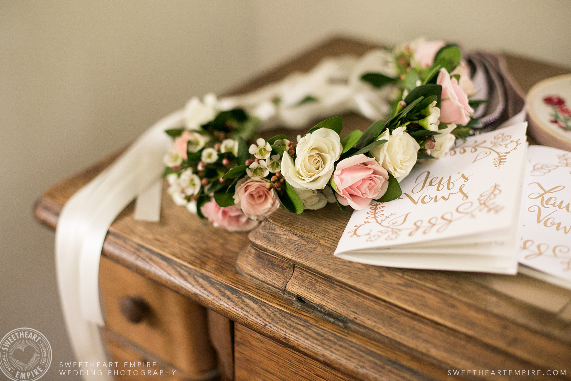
Query: From the camera, how far is the green leaf at [405, 109]? Give it in inches. Round it.
Result: about 13 in
Query: From the camera, how far is the pink rose at [227, 217]? Give it in inches. Round it.
Result: about 14 in
Query: From the camera, how far is the spot at pixel [332, 286]? Give it in inches. Round it.
Result: about 12 in
Query: From the camera, how far is the floral crown? Give it in inches. Round it.
Result: about 12 in
Query: From the camera, how far is the vow book at [449, 212]? Give it in inches. Round it.
Result: about 11 in
Query: From the camera, how far is the spot at pixel [319, 267]? Give it in inches. Round it.
Result: about 12 in
Query: depth of the spot at pixel [565, 115]
Give it in inches. Round it.
Result: about 15 in
